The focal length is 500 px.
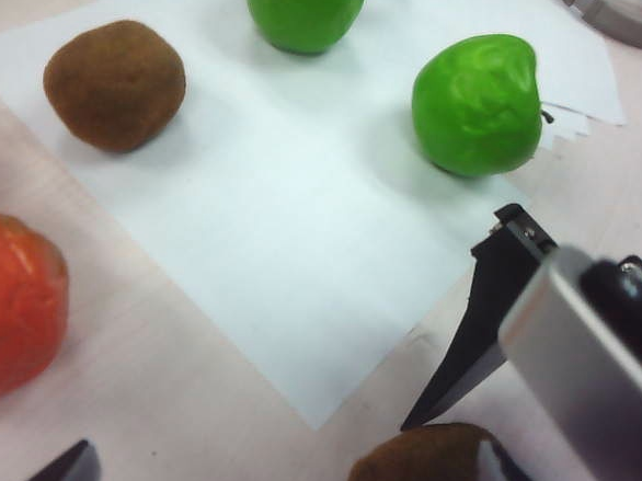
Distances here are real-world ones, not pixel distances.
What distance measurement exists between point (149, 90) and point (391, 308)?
16.9cm

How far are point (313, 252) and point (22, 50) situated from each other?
21.4 cm

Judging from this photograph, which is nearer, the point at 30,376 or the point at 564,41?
the point at 30,376

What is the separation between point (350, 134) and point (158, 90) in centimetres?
12.2

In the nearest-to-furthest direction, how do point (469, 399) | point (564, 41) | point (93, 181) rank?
1. point (469, 399)
2. point (93, 181)
3. point (564, 41)

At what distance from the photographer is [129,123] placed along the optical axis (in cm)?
25.9

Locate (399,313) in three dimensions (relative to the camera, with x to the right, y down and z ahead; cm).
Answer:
(4.2, 4.0, 26.7)

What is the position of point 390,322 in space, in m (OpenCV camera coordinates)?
(0.037, 0.044, 0.263)

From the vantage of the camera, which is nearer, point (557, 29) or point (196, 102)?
point (196, 102)

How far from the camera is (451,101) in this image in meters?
0.273

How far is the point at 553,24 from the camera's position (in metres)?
0.445

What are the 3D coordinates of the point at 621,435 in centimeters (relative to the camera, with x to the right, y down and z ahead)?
(5.5, 3.6, 8.9)

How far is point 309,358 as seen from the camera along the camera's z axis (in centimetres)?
24.4

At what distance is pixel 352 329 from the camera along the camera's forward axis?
0.842ft

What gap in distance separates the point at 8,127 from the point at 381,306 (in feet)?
0.737

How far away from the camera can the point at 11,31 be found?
312 millimetres

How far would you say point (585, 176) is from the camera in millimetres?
352

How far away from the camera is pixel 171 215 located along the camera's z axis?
0.270m

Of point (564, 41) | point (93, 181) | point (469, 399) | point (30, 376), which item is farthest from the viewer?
point (564, 41)

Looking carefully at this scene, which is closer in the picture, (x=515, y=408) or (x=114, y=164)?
(x=515, y=408)

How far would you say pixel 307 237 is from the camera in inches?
11.02

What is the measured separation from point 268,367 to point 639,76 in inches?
16.31

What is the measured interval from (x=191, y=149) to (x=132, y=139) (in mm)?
35
